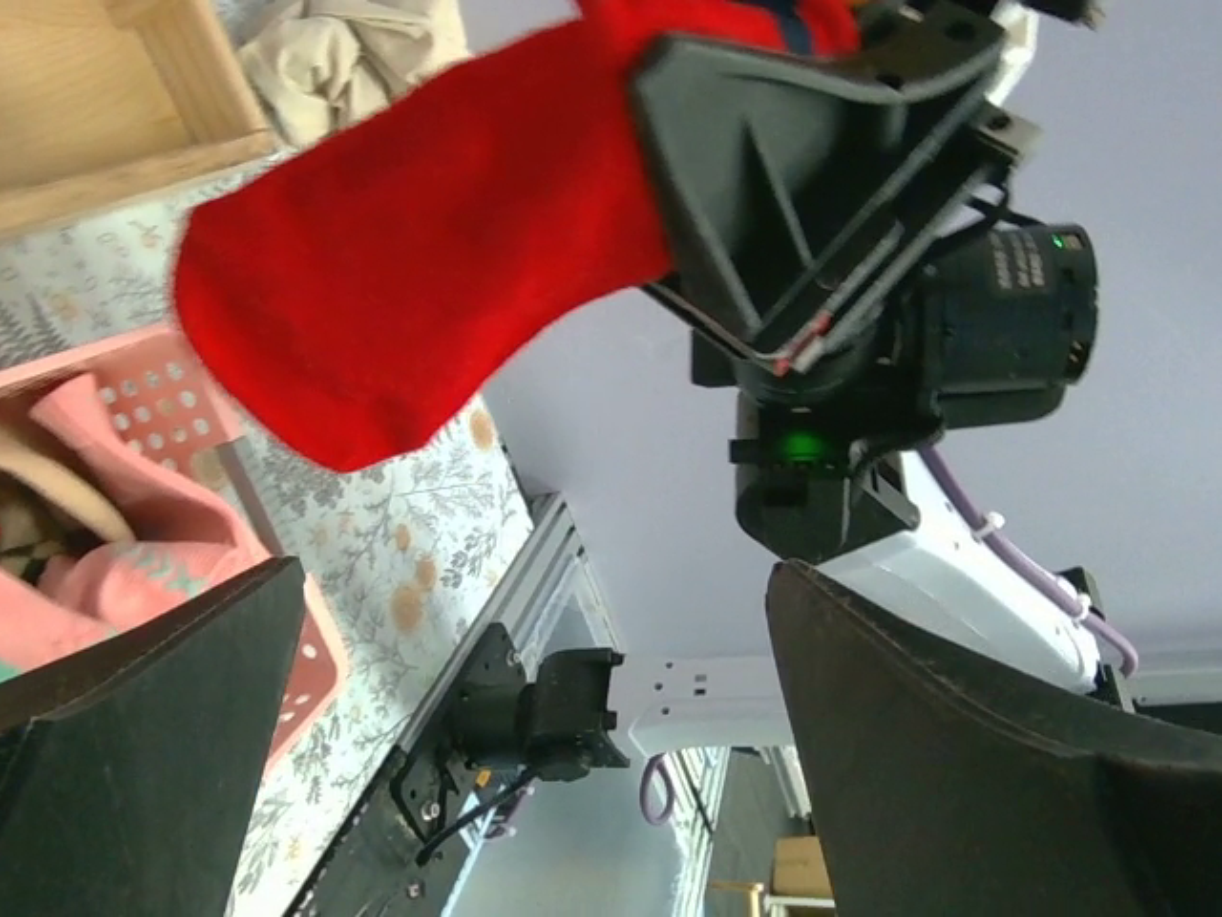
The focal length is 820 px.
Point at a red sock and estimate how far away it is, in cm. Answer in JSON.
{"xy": [390, 262], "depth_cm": 17.3}
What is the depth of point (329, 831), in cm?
52.5
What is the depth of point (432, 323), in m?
0.183
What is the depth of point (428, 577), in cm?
67.7
